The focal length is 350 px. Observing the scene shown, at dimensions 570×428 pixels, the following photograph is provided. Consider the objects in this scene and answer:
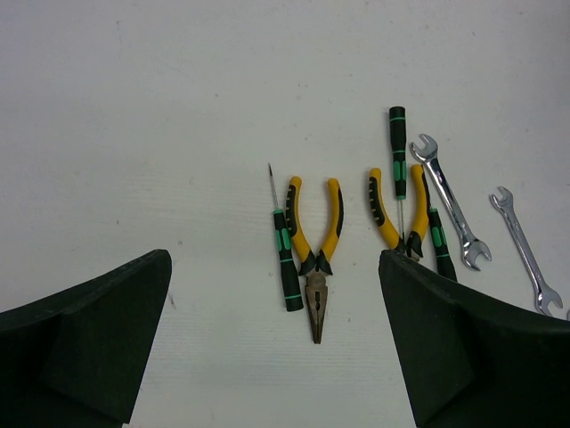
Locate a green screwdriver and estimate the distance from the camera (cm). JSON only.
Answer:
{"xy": [285, 263], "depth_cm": 32.6}

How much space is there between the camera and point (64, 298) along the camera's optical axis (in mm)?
92

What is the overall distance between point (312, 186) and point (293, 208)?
3.4 cm

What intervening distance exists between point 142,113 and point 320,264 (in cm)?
22.6

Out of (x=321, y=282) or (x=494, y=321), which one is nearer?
(x=494, y=321)

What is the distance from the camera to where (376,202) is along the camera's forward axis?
1.134ft

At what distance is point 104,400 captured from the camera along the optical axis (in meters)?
0.10

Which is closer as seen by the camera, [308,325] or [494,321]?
[494,321]

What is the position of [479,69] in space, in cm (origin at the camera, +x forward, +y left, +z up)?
(39.4, -22.0, 17.1)

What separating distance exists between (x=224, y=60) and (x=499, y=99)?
0.31m

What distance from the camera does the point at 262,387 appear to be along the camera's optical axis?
0.32 metres

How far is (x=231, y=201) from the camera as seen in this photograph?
0.34 meters

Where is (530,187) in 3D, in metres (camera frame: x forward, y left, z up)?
(0.383, -0.271, 0.035)

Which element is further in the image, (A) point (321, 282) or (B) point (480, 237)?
(B) point (480, 237)

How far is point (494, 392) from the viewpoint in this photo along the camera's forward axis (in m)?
0.07

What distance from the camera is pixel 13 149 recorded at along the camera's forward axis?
12.56 inches

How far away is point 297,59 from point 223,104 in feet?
0.31

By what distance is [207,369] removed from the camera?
0.32 metres
